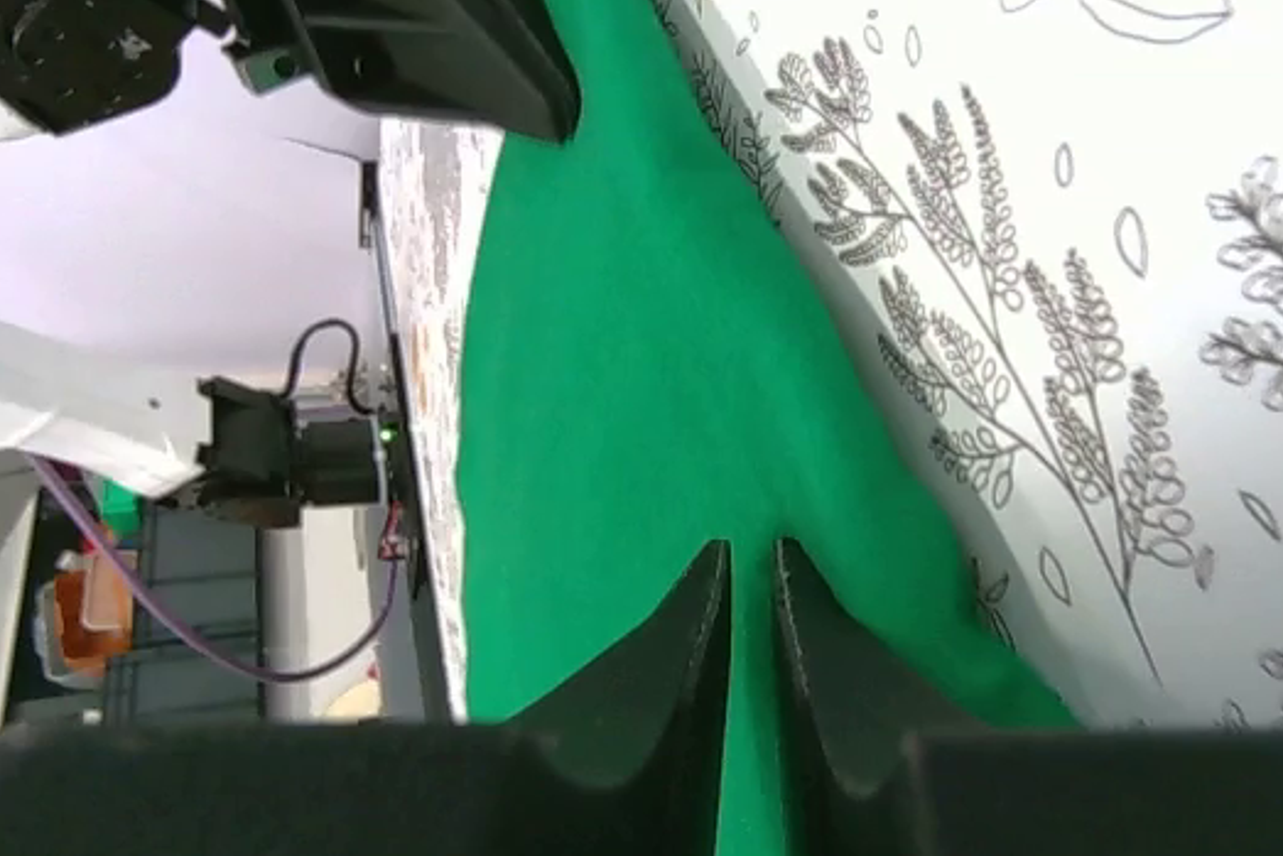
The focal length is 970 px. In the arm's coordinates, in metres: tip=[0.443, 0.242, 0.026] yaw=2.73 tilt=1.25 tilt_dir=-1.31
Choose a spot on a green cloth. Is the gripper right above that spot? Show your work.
Green cloth: pixel (666, 398)
Where the gripper would land: (753, 556)
Offset right in the picture ~ -0.036 m
Offset up in the picture ~ 0.025 m
Picture right, in the arm's axes = (cos(yaw), sin(yaw)) = (cos(2.73), sin(2.73)) = (-0.916, 0.400)
Picture up, in the arm's axes = (-sin(yaw), cos(yaw)) = (-0.400, -0.916)
Move = offset right * picture right + offset up * picture up = -0.036 * (-0.916, 0.400) + 0.025 * (-0.400, -0.916) = (0.023, -0.037) m
Target = tip + move = (0.443, 0.242) + (0.023, -0.037) = (0.466, 0.205) m
Length of the move = sqrt(0.023**2 + (-0.037)**2) = 0.044 m
Lined up (within 0.02 m)? 0.044 >= 0.02, so no
